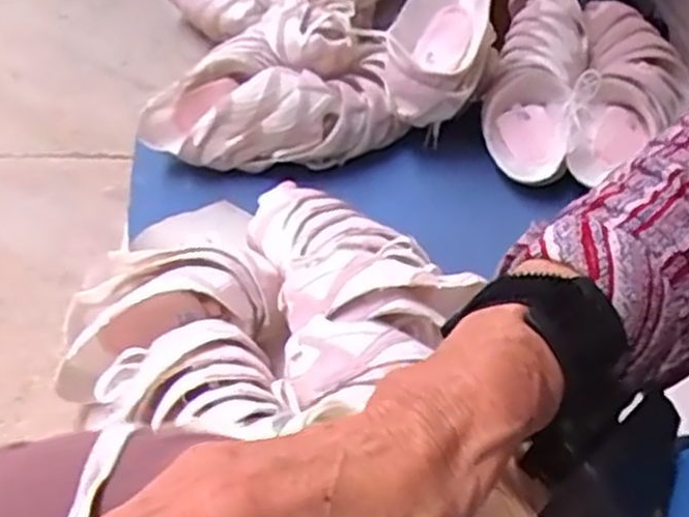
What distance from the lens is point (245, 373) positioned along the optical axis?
2.671 ft

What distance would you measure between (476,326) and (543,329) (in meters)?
0.02

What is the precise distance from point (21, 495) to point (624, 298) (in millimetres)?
230

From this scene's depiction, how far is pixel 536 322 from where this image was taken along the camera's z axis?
26.4cm

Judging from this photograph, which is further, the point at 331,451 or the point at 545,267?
the point at 545,267

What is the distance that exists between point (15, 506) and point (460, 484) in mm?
170

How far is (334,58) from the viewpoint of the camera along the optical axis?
4.425 feet

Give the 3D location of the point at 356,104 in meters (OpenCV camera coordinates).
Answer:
(0.021, -0.247, 1.299)

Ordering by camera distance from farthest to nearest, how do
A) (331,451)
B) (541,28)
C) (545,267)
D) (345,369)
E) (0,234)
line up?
(541,28) > (0,234) > (345,369) > (545,267) > (331,451)

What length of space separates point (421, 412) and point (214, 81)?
1.15 metres

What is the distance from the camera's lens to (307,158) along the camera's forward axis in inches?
51.31

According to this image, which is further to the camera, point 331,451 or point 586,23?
point 586,23

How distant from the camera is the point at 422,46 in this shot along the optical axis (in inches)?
51.62

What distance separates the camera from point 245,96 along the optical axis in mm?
1250

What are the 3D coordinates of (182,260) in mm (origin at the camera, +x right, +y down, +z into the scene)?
(-184, 3, 943)

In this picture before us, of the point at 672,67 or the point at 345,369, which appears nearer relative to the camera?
the point at 345,369

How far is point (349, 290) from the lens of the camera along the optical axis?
834mm

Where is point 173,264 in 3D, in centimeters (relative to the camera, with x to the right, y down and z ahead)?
(-19.4, 0.7, 94.1)

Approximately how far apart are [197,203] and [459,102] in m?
0.44

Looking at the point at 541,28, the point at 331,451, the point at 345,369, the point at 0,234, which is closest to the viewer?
the point at 331,451

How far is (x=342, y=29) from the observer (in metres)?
1.36

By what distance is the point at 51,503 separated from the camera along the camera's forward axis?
305 mm

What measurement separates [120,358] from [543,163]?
71.1 centimetres
